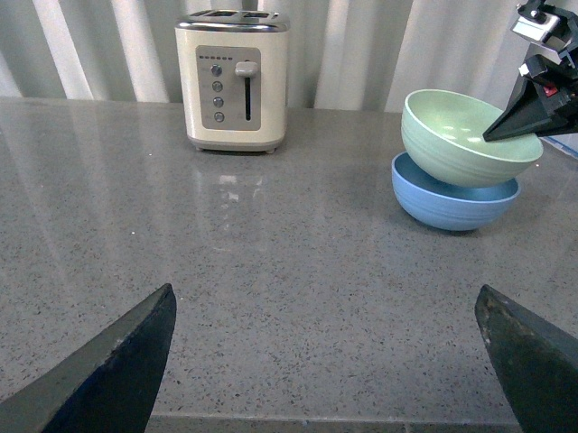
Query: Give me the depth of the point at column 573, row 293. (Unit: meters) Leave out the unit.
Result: 0.322
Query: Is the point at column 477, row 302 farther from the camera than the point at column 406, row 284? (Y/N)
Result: N
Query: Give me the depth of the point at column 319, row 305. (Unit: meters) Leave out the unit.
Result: 0.297
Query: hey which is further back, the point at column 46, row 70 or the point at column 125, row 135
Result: point at column 46, row 70
